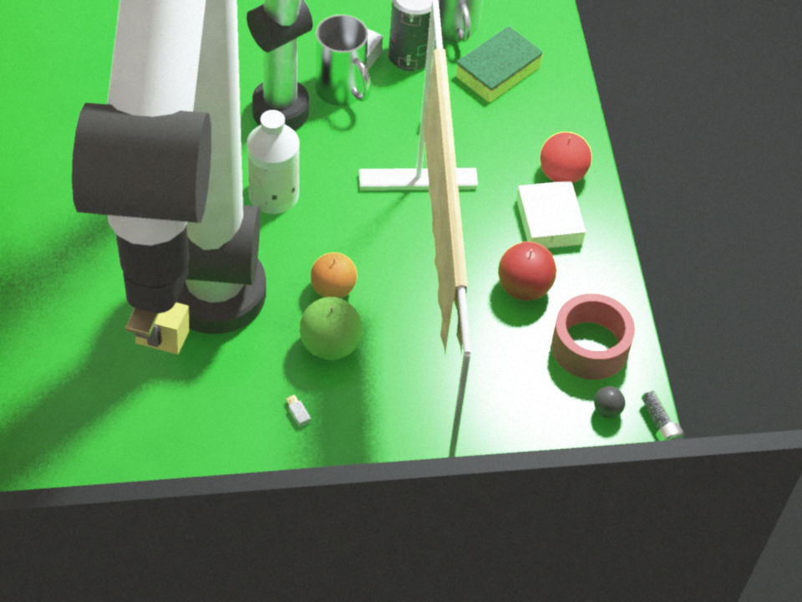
the plug at (297, 411) camera distance:
2.06 metres
nearest pick (the surface at (171, 313), the surface at (342, 41)):
the surface at (171, 313)
range to the surface at (215, 268):
2.05 metres
the mug at (459, 18) observed depth:
2.42 metres
distance from camera to the surface at (225, 328):
2.12 metres
lens-to-surface at (359, 330) distance:
2.09 metres
the surface at (516, 53) z-depth:
2.40 metres
measured depth of the surface at (568, 28):
2.48 metres
